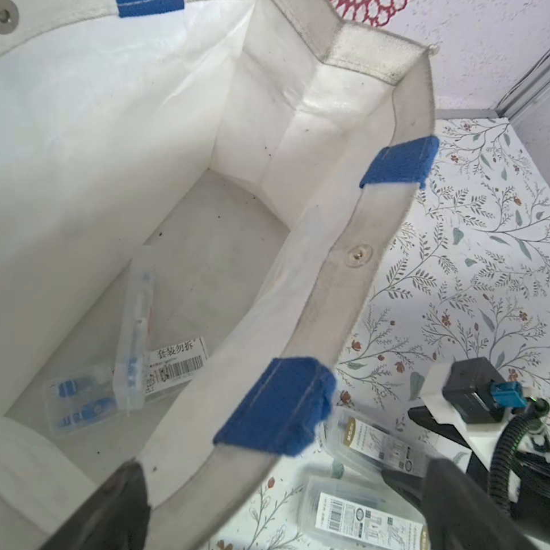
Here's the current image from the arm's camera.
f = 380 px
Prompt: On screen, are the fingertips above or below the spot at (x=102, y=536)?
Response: In the frame, the fingertips are above the spot at (x=102, y=536).

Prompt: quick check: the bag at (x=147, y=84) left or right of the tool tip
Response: The answer is left.

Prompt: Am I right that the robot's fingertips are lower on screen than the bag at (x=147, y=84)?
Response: Yes.

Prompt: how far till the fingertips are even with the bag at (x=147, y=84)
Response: It's 19.8 cm.

